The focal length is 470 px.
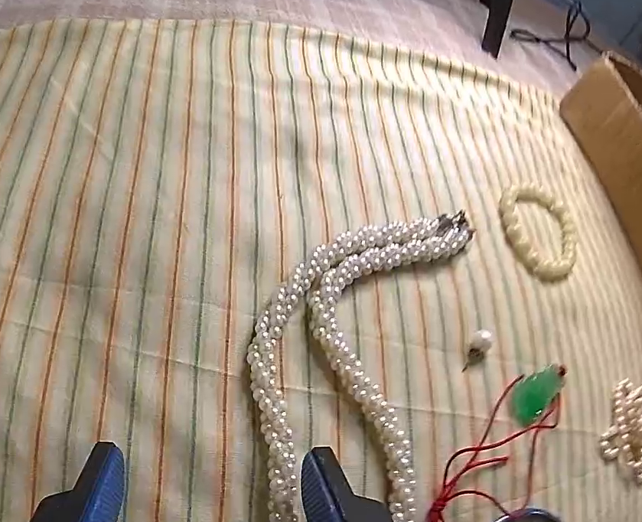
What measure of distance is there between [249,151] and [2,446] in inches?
5.65

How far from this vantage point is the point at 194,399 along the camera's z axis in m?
0.132

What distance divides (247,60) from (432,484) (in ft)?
0.665

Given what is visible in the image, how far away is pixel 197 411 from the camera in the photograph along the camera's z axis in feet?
0.430

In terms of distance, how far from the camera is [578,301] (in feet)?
0.712

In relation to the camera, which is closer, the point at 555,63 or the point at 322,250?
the point at 322,250

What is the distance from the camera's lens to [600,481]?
172 millimetres

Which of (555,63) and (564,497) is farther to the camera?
(555,63)

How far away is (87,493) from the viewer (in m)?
0.079

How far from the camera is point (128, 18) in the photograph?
21.7 cm

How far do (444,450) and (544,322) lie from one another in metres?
0.084

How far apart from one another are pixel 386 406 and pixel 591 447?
0.378ft

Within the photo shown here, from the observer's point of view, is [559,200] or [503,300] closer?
[503,300]

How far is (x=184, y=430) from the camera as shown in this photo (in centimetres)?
12.7

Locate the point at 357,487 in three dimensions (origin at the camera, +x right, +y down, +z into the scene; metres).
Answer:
(0.014, 0.070, 0.137)

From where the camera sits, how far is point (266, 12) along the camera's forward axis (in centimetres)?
25.4

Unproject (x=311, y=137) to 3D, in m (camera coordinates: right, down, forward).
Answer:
(-0.002, -0.055, 0.206)
